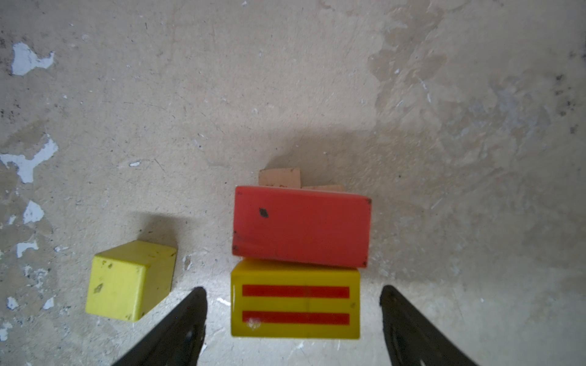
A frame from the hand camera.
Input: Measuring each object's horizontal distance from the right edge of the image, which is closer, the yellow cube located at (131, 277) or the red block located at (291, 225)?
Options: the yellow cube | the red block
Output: the red block
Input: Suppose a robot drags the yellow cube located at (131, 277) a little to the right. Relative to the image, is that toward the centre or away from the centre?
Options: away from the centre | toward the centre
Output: toward the centre
